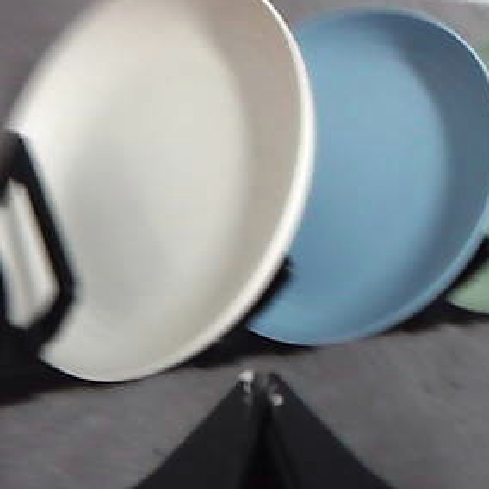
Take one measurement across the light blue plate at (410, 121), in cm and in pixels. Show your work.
Real size ≈ 18.7 cm
Edge pixels: (363, 336), (412, 15)
Size in pixels = √((412 − 363)² + (336 − 15)²) = 325 px
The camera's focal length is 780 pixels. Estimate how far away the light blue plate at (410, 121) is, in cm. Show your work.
Distance = focal length × real size / size in pixels = 780 × 18.7 / 325 = 44.9 cm
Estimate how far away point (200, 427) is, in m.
0.109
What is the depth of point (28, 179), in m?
0.391
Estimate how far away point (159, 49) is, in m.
0.415
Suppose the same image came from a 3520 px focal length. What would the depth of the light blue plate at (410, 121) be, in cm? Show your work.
Distance = focal length × real size / size in pixels = 3520 × 18.7 / 325 = 202.5 cm
